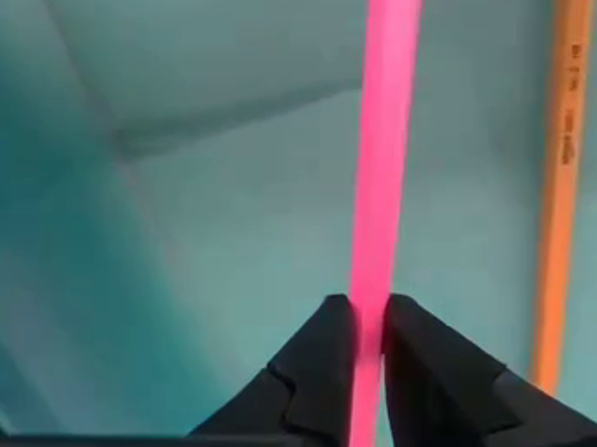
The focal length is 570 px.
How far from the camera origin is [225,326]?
6.66 inches

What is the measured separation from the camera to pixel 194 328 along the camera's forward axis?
0.167 metres

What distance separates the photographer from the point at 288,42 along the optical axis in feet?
0.426

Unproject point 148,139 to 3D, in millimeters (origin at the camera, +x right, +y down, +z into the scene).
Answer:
(-37, -21, 144)

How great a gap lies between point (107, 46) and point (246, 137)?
0.038 m

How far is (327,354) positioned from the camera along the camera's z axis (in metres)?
0.078

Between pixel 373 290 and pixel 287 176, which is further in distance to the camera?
pixel 287 176

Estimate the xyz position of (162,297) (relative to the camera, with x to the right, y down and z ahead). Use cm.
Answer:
(-3.8, 2.1, 16.1)

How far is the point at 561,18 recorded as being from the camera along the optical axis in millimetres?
119

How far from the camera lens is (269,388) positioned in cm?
6.9

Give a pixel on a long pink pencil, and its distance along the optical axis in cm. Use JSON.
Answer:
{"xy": [388, 100], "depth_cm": 8.7}

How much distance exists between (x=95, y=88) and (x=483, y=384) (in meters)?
0.113

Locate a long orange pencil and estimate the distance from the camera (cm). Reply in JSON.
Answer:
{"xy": [564, 153], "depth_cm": 13.2}

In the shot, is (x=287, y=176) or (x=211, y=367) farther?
(x=211, y=367)

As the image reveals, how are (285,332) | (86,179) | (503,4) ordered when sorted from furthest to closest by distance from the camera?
(285,332) → (86,179) → (503,4)

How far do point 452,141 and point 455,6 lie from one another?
0.031 m

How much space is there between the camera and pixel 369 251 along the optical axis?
9.6 cm

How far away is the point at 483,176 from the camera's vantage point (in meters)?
0.139

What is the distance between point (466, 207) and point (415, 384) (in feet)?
0.245
